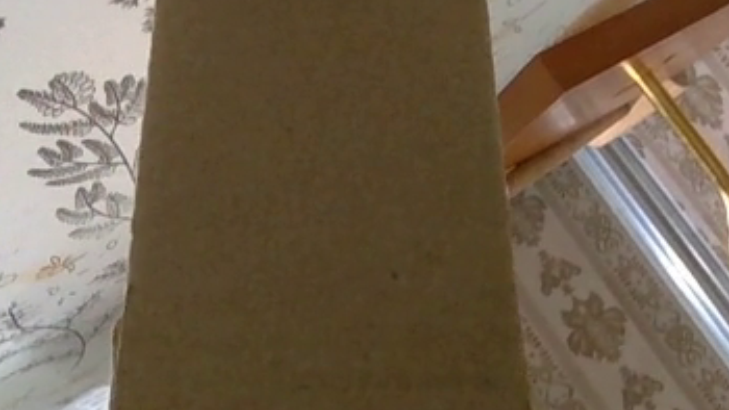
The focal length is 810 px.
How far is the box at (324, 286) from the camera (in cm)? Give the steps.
Actual span ≈ 3.8 cm
Edge pixels: (128, 286), (513, 286)
Apparent span = 513 - 128 = 385 px
Distance from the camera = focal length * actual span / apparent span = 810 * 3.8 / 385 = 8.0 cm
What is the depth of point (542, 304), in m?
0.804
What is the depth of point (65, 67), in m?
0.122
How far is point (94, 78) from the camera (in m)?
0.131
